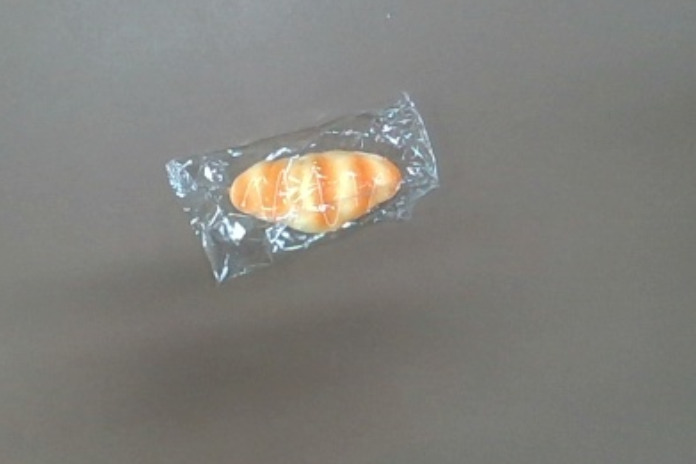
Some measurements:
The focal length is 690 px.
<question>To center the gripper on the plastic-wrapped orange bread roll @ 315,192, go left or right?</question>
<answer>right</answer>
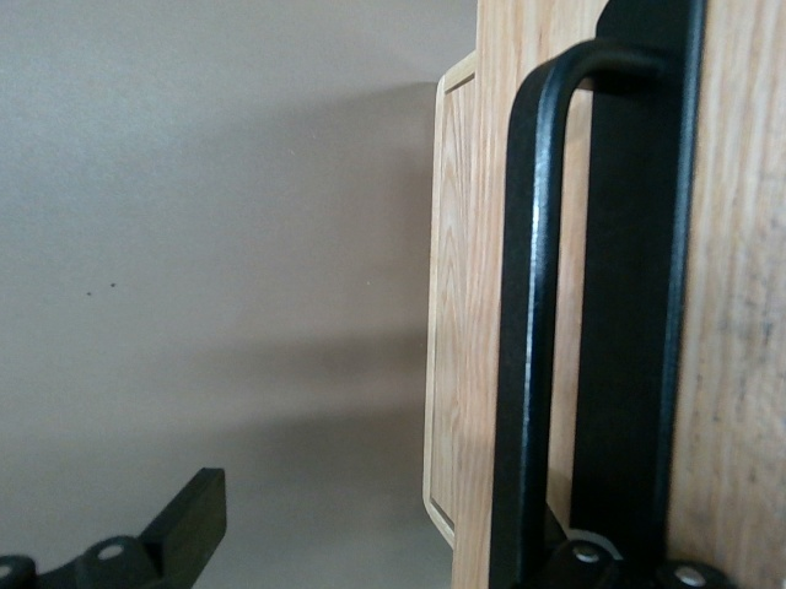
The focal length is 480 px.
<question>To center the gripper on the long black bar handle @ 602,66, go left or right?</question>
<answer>right</answer>
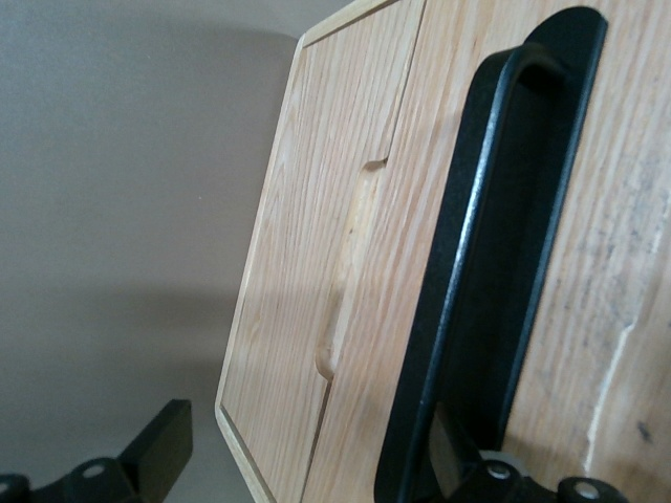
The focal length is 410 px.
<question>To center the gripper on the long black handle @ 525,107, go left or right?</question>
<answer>right</answer>
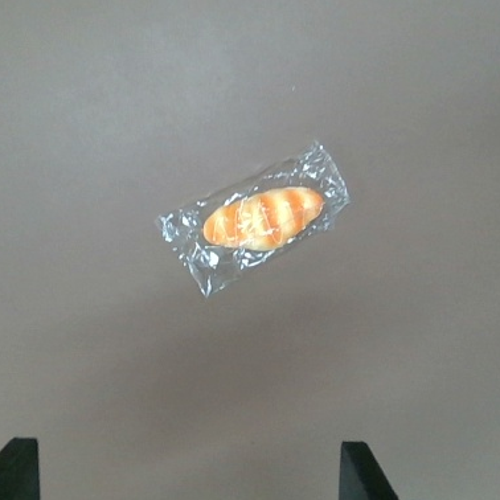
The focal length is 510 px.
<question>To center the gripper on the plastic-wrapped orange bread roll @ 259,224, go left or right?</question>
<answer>right</answer>
